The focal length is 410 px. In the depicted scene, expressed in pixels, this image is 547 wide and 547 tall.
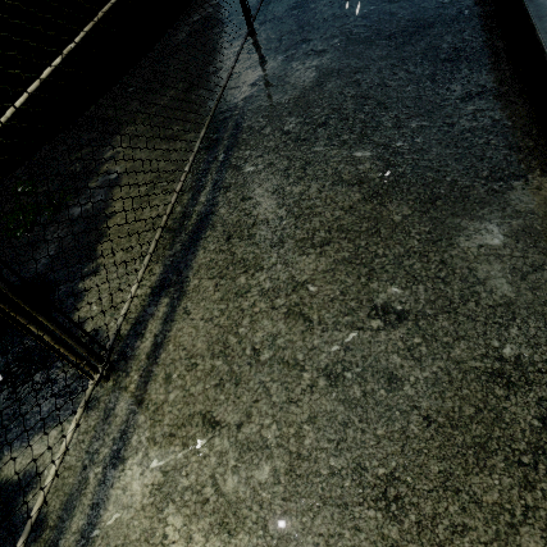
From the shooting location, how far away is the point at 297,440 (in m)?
2.14

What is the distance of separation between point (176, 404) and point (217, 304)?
0.74 m

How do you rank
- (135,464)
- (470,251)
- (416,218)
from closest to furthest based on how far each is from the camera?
(135,464)
(470,251)
(416,218)

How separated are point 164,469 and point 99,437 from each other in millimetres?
536

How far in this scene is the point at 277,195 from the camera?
11.2ft

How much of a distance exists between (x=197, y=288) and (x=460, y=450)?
190 cm

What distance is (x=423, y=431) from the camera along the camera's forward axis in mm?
2146

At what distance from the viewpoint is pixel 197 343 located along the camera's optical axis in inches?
106

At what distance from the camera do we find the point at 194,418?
7.72 ft

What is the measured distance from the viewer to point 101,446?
2.39m

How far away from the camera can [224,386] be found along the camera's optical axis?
7.98 feet

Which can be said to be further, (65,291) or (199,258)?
(65,291)

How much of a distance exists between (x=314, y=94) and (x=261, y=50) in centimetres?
159

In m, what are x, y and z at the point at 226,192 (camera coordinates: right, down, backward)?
(-0.43, -0.72, -3.65)

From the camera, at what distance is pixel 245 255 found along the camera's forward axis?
3.09 meters

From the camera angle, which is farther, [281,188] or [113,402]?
[281,188]

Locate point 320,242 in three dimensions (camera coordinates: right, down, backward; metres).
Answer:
(0.33, -0.22, -2.98)

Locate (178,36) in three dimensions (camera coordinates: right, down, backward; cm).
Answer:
(-157, -387, -671)

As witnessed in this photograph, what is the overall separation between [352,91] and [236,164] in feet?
4.57

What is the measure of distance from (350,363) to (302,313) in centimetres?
44

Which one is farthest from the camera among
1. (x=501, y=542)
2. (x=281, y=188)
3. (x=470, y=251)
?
(x=281, y=188)

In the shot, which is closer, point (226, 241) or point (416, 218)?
point (416, 218)

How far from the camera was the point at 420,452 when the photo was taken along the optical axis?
6.83 feet
